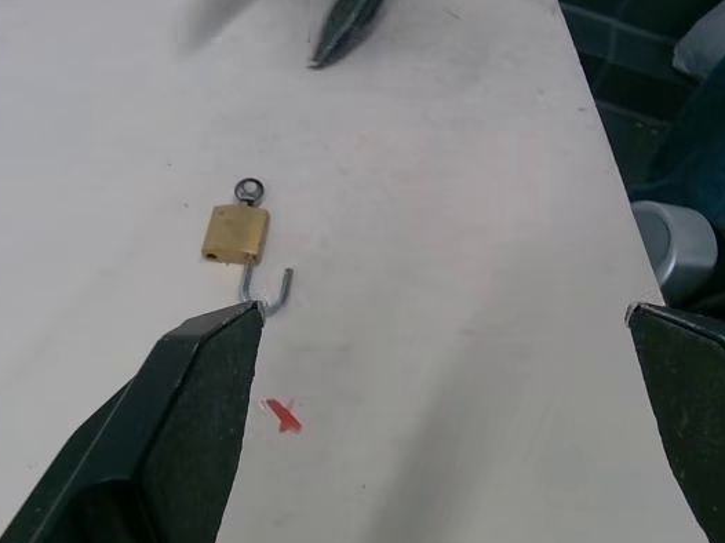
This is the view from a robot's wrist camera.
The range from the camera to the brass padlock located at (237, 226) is 21.9cm.
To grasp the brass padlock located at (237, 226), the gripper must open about 2.3cm.
